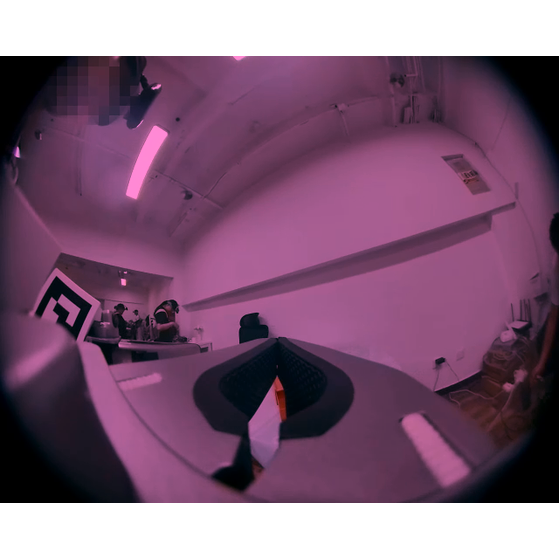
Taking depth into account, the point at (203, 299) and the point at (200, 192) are 6.0 feet apart.
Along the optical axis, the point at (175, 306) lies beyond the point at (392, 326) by 3.5 feet.
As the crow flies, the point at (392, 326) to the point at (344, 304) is 1.5 feet.
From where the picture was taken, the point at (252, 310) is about 5.4 feet away.
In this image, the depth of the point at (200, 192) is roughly 6.0 feet.
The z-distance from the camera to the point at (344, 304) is 3.7 feet.
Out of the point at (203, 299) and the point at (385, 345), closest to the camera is the point at (385, 345).
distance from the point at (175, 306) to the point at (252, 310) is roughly 4.9 feet
